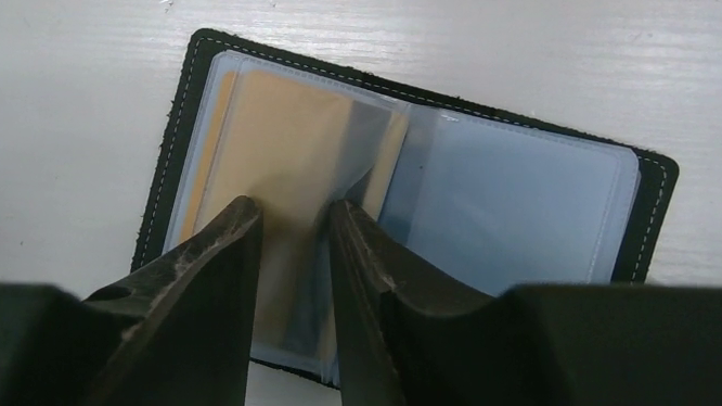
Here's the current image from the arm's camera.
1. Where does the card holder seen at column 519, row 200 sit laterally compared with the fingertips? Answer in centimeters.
Right 7.1 cm
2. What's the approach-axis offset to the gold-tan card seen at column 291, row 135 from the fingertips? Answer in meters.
0.021 m
